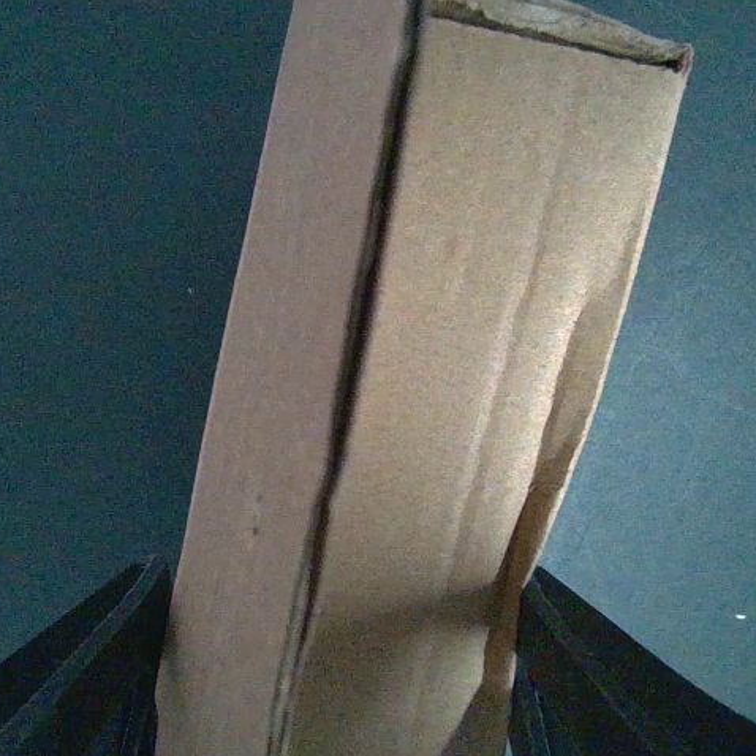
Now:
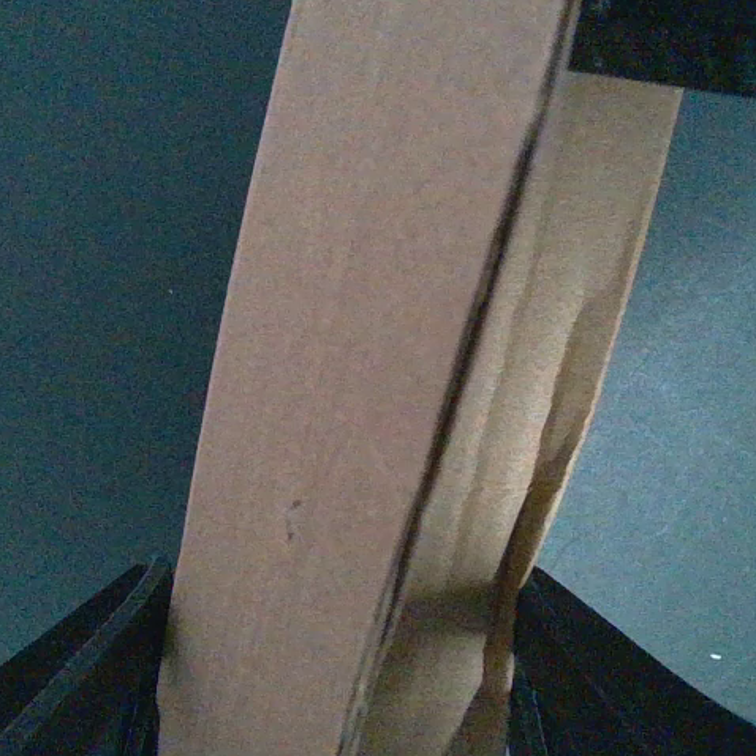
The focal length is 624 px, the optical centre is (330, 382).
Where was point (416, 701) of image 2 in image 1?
moved
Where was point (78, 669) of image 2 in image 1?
on the gripper
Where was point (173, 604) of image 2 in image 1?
on the gripper
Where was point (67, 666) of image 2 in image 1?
on the gripper
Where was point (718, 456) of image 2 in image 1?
[730, 421]
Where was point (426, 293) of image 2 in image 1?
moved
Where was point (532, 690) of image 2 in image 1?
on the gripper
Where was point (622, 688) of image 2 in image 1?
on the gripper
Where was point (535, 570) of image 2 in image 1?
on the gripper
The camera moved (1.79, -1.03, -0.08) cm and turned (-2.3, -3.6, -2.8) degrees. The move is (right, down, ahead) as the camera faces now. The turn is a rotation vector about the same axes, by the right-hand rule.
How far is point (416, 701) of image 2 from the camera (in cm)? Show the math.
Same point in image 1: it moved, so can't triangulate
Depth ≈ 8.6 cm
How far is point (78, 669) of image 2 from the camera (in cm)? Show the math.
Same point in image 1: it moves with the camera, so can't triangulate
Depth ≈ 6.2 cm
